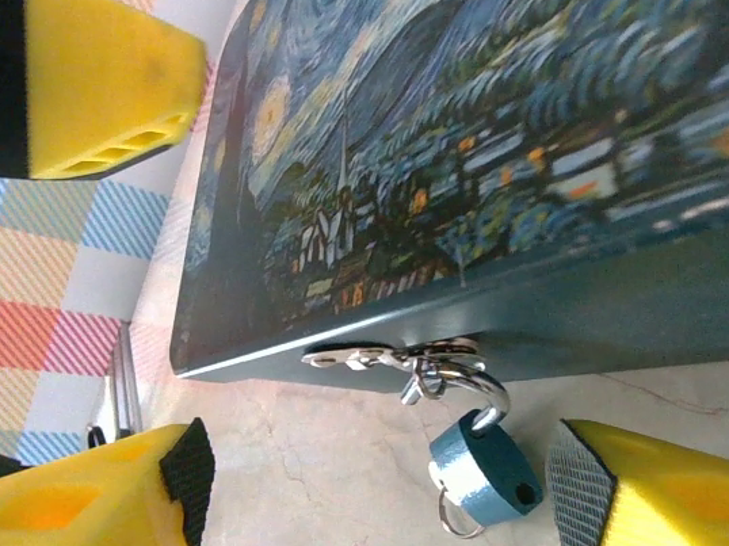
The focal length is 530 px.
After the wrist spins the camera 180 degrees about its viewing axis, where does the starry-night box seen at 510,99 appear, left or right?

left

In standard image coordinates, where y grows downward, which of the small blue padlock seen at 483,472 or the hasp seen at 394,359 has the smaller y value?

the hasp

